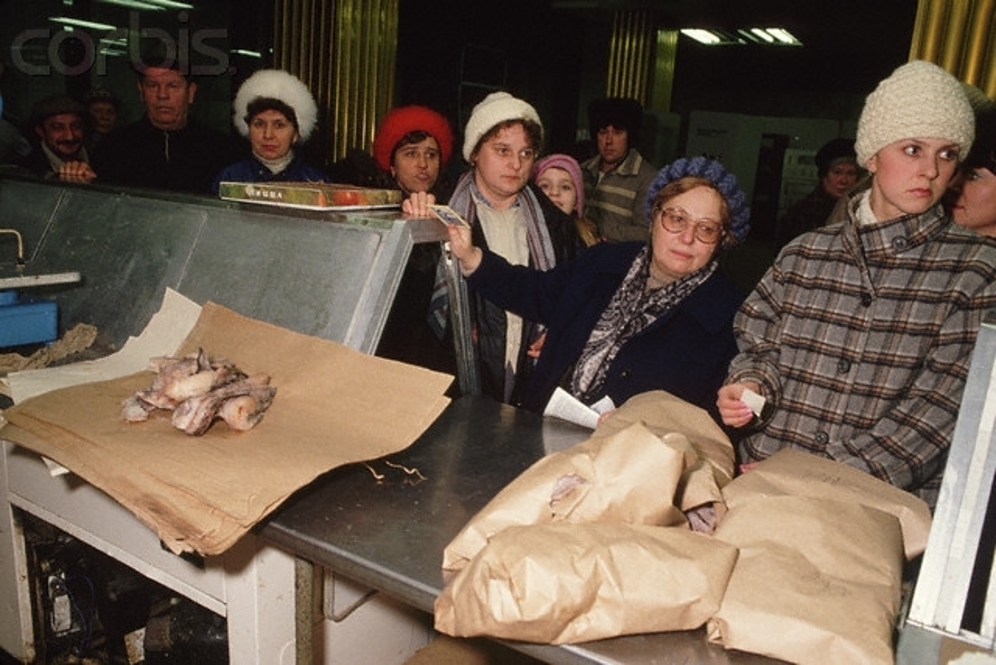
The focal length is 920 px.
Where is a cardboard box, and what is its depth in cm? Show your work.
Location: (312, 195)
Edges: (220, 190), (400, 200)
Size in the image = √((400 − 220)² + (200 − 190)²) = 180 px
Actual size ≈ 40.1 cm
Distance = focal length × actual size / size in the image = 920 × 40.1 / 180 = 205.0 cm
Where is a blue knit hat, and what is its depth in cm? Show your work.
Location: (716, 179)
Edges: (660, 170), (749, 209)
Size in the image = √((749 − 660)² + (209 − 170)²) = 97 px
Actual size ≈ 22.0 cm
Distance = focal length × actual size / size in the image = 920 × 22.0 / 97 = 208.7 cm
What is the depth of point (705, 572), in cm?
124.5
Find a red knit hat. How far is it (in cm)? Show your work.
Location: (406, 126)
Edges: (374, 139), (448, 125)
Size in the image = √((448 − 374)² + (139 − 125)²) = 75 px
Actual size ≈ 25.5 cm
Distance = focal length × actual size / size in the image = 920 × 25.5 / 75 = 312.8 cm
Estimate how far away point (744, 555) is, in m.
1.293
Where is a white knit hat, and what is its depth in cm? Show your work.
Location: (915, 111)
Edges: (858, 123), (967, 98)
Size in the image = √((967 − 858)² + (123 − 98)²) = 112 px
Actual size ≈ 22.1 cm
Distance = focal length × actual size / size in the image = 920 × 22.1 / 112 = 181.5 cm
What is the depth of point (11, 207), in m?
2.420
